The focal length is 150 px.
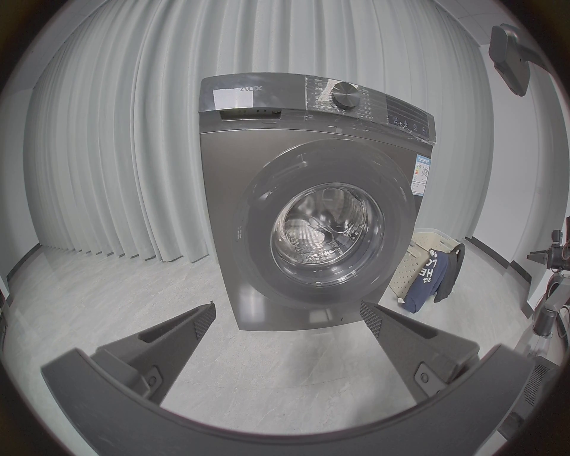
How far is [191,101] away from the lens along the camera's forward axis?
1.874 feet

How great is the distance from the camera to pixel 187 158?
745 millimetres

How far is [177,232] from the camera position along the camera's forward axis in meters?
0.891

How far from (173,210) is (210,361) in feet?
2.689

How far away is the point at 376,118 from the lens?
25.6cm

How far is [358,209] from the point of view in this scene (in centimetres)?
37.5

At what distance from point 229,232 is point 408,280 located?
34.22 inches

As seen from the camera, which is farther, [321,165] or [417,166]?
[417,166]

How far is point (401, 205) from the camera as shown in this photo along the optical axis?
31.9 centimetres

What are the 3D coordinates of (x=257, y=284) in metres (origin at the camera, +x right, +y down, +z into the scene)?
(-0.076, 0.155, 0.403)

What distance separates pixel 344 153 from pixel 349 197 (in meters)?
0.119

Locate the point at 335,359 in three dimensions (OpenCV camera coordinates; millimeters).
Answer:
(194, 515, 471)

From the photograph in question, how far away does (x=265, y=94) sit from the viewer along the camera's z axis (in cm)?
23.3

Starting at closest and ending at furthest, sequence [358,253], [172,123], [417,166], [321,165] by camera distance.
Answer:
[321,165] → [417,166] → [358,253] → [172,123]

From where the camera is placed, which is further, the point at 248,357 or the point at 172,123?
the point at 172,123

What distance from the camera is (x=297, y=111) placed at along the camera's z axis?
0.826 ft

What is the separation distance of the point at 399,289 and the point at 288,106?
981mm

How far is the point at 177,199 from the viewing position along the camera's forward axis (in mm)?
780

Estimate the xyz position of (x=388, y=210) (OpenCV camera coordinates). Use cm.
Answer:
(25.3, -4.2, 33.4)

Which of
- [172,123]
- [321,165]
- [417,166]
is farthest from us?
[172,123]

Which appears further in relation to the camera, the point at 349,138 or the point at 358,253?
the point at 358,253

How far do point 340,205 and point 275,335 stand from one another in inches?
22.83

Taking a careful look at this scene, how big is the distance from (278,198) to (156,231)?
96.4 cm
